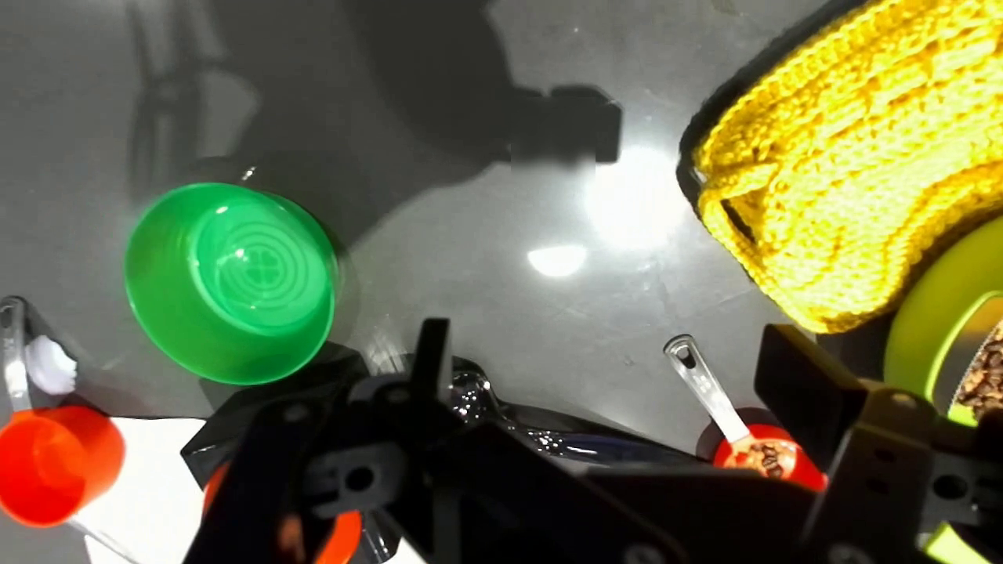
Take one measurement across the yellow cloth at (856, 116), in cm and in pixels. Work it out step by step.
Actual size ≈ 12.6 cm
Edge pixels: (797, 49), (955, 228)
Apparent size = √((955 - 797)² + (228 - 49)²) = 239 px
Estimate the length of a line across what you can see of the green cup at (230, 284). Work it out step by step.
Actual size ≈ 12.1 cm
Edge pixels: (125, 260), (334, 309)
Apparent size = √((334 - 125)² + (309 - 260)²) = 215 px
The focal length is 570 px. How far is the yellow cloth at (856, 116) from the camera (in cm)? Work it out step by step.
Distance = focal length × actual size / apparent size = 570 × 12.6 / 239 = 30.1 cm
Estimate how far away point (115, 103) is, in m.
0.339
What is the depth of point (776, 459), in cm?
36.3
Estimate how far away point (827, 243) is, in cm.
30.1
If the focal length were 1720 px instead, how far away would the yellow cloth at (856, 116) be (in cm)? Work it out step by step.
Distance = focal length × actual size / apparent size = 1720 × 12.6 / 239 = 90.7 cm
